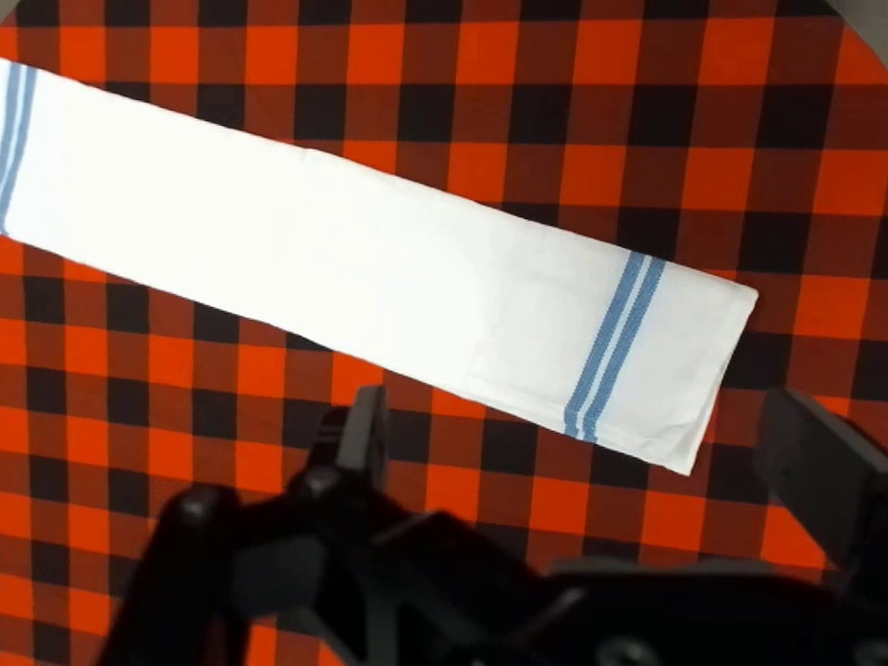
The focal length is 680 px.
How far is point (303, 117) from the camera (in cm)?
50.9
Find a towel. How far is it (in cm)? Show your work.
Pixel: (549, 325)
Opposite edges: (292, 331), (349, 161)
Size in pixels = sqrt((349 - 292)^2 + (331 - 161)^2) = 179 px
Physical size ≈ 13.8 cm
Distance = focal length * physical size / size in pixels = 680 * 13.8 / 179 = 52.4 cm
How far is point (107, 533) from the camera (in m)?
0.61
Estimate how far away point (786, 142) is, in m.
0.44
